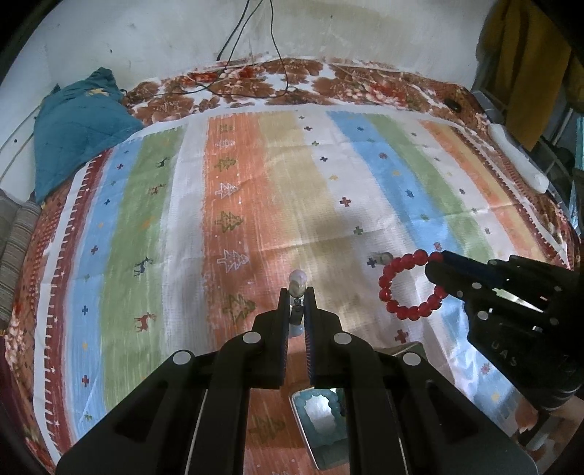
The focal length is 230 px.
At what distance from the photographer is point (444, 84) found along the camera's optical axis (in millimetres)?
725

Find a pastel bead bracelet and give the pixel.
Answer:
(297, 287)

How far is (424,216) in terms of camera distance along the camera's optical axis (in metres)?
0.365

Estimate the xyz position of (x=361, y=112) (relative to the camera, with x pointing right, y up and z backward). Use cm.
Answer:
(19.3, 38.1, -57.0)

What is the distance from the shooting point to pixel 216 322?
0.806 feet

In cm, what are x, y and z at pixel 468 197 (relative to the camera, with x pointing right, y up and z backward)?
(41.8, 10.7, -41.9)

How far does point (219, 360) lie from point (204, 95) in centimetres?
73.8

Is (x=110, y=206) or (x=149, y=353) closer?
(x=149, y=353)

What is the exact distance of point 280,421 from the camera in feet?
0.619

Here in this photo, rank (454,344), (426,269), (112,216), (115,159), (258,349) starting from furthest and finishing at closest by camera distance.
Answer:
(115,159) → (112,216) → (454,344) → (426,269) → (258,349)

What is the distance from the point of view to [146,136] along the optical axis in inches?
17.78

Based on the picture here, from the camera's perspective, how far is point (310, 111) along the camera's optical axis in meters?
0.535

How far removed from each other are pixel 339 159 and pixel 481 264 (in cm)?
35.8

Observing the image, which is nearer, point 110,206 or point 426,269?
point 426,269

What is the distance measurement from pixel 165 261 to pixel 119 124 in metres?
0.490

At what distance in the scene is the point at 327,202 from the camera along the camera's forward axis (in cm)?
36.3

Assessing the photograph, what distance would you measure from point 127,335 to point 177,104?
0.646 m

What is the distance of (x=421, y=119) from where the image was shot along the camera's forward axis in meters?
0.617
